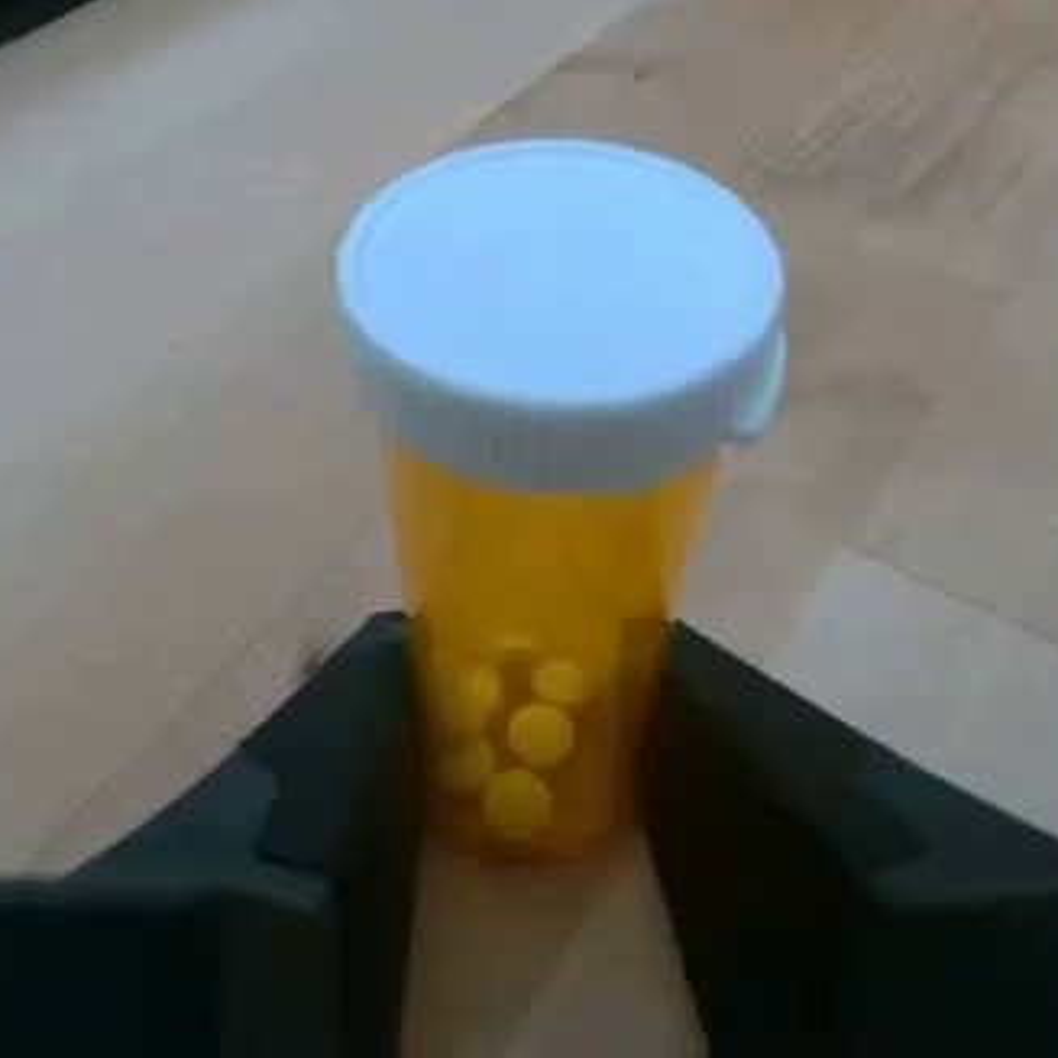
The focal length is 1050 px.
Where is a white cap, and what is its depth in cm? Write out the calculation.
Pixel: (561, 266)
Opposite edges: (344, 315), (781, 315)
Apparent size = 781 − 344 = 437 px
Actual size ≈ 2.3 cm
Depth = focal length × actual size / apparent size = 1050 × 2.3 / 437 = 5.5 cm
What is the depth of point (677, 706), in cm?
8.7
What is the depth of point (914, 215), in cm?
14.5
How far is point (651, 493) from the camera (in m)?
0.06
